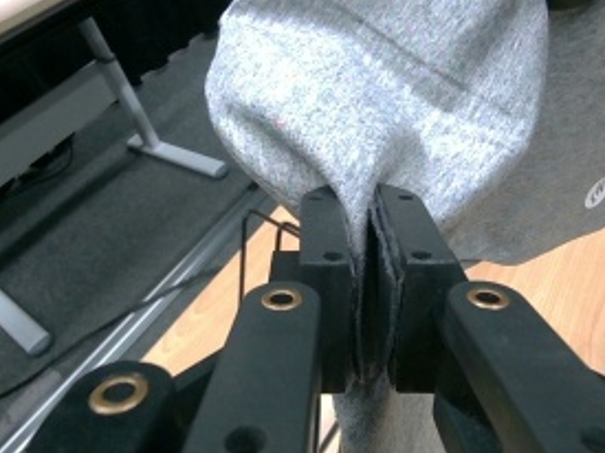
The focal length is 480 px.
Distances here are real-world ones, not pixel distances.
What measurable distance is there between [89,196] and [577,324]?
177.2cm

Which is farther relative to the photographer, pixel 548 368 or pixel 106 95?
pixel 106 95

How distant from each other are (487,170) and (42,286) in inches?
65.16

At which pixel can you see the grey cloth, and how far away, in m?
(408,91), 0.148 m

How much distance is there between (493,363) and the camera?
61 mm

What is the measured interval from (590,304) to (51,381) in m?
1.311

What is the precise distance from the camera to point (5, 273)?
161.2 cm

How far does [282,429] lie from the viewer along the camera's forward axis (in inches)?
2.06

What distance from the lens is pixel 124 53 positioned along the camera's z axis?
86.78 inches

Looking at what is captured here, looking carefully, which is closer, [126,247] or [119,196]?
[126,247]

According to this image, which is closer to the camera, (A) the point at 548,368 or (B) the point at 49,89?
(A) the point at 548,368

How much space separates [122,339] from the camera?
1330 millimetres

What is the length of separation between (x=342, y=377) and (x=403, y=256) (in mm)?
26

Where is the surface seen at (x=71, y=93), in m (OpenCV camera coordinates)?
(-0.772, -0.446, 1.637)

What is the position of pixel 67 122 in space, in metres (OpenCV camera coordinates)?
(-0.793, -0.353, 1.650)

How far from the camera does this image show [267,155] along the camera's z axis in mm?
130

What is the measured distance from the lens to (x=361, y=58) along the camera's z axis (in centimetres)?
14.7

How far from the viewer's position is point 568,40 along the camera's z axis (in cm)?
16.5
